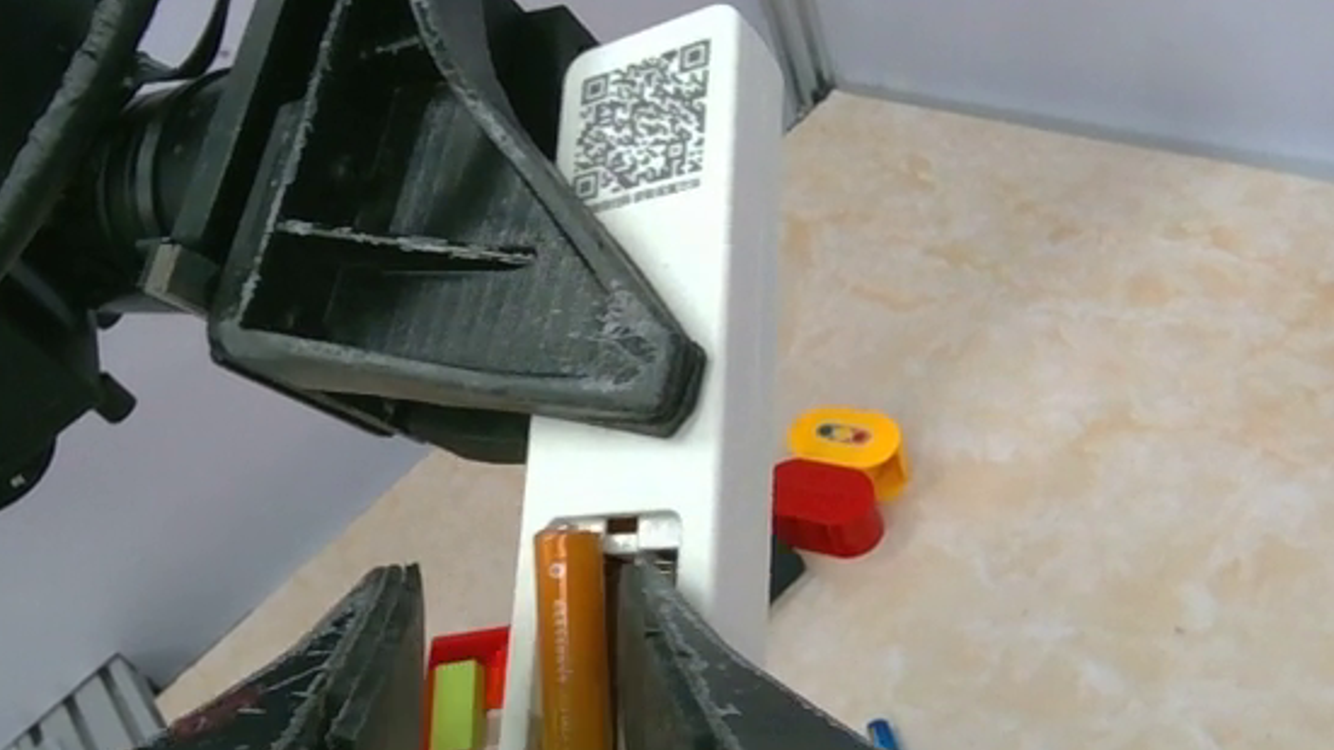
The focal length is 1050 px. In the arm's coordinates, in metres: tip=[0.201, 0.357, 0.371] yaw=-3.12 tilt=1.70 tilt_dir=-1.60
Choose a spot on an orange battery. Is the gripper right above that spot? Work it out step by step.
Orange battery: pixel (577, 741)
Where the gripper would land: (538, 620)
Gap right in the image: about 0.003 m
Gap up in the image: about -0.016 m
Image right, in the arm's axes = (cos(yaw), sin(yaw)) = (cos(-3.12), sin(-3.12)) = (-1.000, -0.022)
Image up, in the arm's axes = (-sin(yaw), cos(yaw)) = (0.022, -1.000)
Move = gap right * image right + gap up * image up = 0.003 * (-1.000, -0.022) + (-0.016) * (0.022, -1.000) = (-0.003, 0.016) m
Goal = tip + move = (0.201, 0.357) + (-0.003, 0.016) = (0.198, 0.373) m
Distance to move = sqrt((-0.003)^2 + 0.016^2) = 0.016 m
Lined up (within 0.02 m)? 0.016 < 0.02, so yes
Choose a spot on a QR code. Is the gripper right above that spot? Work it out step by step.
QR code: pixel (640, 141)
Where the gripper would land: (538, 620)
Gap right in the image: about 0.032 m
Gap up in the image: about 0.065 m
Image right, in the arm's axes = (cos(yaw), sin(yaw)) = (cos(-3.12), sin(-3.12)) = (-1.000, -0.022)
Image up, in the arm's axes = (-sin(yaw), cos(yaw)) = (0.022, -1.000)
Move = gap right * image right + gap up * image up = 0.032 * (-1.000, -0.022) + 0.065 * (0.022, -1.000) = (-0.031, -0.066) m
Goal = tip + move = (0.201, 0.357) + (-0.031, -0.066) = (0.170, 0.291) m
Distance to move = sqrt((-0.031)^2 + (-0.066)^2) = 0.073 m
Lined up (within 0.02 m)? 0.073 >= 0.02, so no
